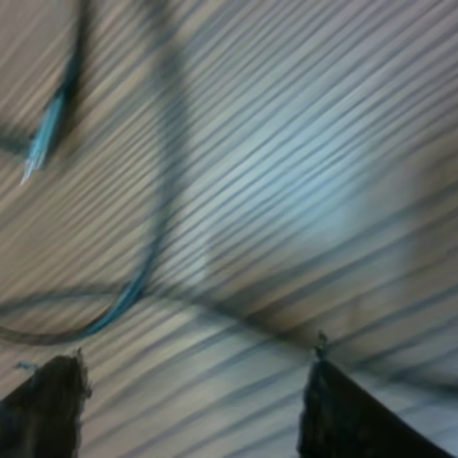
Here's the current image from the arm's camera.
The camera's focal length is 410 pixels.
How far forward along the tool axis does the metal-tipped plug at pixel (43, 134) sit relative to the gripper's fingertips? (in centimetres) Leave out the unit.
10.3
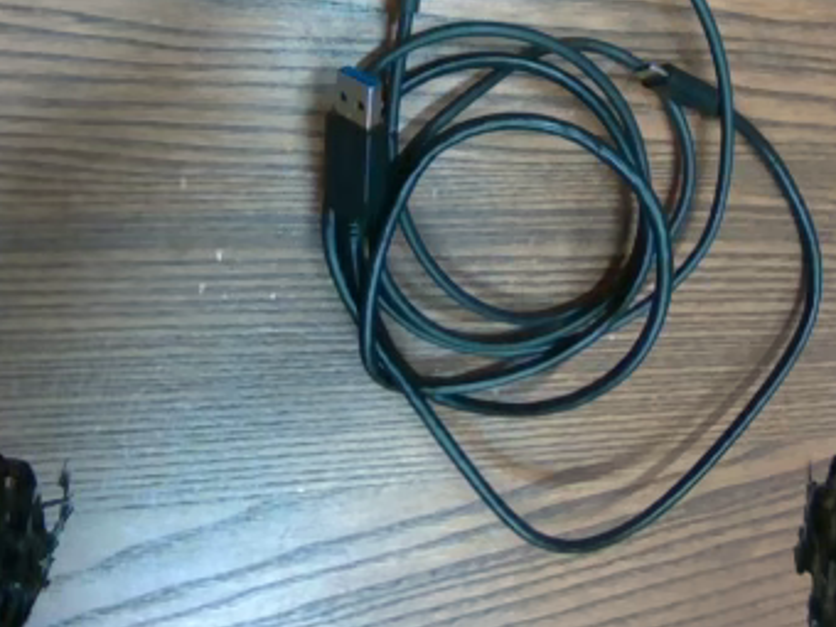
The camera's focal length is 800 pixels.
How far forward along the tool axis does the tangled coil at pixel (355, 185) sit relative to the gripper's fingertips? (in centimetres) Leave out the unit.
12.0
